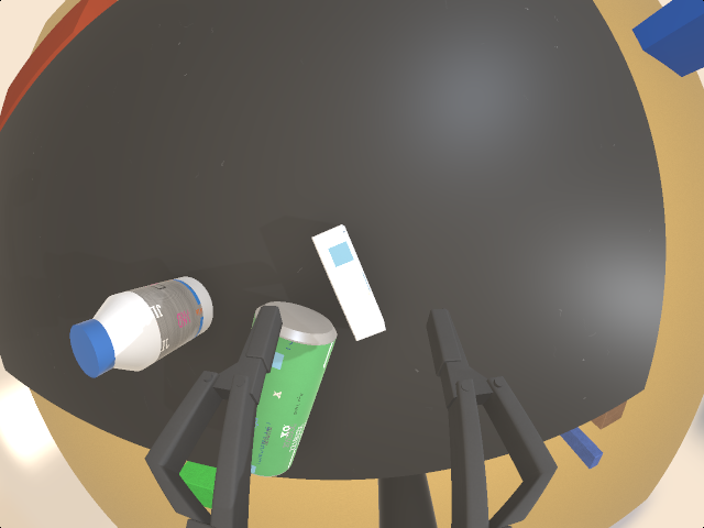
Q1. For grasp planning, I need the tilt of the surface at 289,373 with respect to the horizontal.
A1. 18°

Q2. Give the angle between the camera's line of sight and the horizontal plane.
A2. 83°

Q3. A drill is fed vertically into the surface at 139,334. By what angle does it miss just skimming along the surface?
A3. 28°

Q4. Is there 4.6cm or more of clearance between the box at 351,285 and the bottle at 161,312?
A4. yes

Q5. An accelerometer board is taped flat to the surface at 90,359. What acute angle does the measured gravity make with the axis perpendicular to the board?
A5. 1°

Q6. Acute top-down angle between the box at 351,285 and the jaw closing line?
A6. 66°

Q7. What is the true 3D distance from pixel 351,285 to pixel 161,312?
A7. 12.1cm

